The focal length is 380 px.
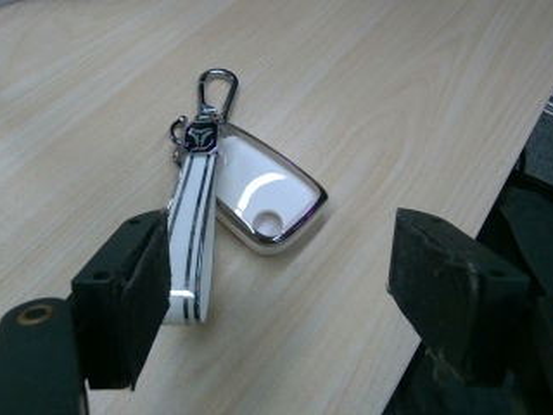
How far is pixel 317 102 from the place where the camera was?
0.683ft

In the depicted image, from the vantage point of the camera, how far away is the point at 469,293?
0.230ft

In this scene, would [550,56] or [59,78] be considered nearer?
[59,78]

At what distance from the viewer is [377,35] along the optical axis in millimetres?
241

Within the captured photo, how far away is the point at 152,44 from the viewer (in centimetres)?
21.8

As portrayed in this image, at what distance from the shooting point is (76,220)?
0.532ft

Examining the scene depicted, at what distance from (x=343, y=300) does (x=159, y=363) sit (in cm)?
7.7

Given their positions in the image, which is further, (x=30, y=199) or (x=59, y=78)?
(x=59, y=78)

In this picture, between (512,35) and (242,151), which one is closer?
(242,151)

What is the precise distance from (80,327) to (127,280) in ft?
0.037

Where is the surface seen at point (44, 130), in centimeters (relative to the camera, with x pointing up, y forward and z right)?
(3.9, 18.3, -11.9)

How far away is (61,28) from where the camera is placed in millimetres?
217

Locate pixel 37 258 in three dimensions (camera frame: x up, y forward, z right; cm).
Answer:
(-2.2, 15.2, -10.2)

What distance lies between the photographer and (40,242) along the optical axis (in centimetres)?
15.6

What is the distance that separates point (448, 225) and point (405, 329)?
8.1 centimetres

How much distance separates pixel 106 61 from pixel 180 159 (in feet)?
0.311

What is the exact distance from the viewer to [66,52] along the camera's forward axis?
8.21 inches
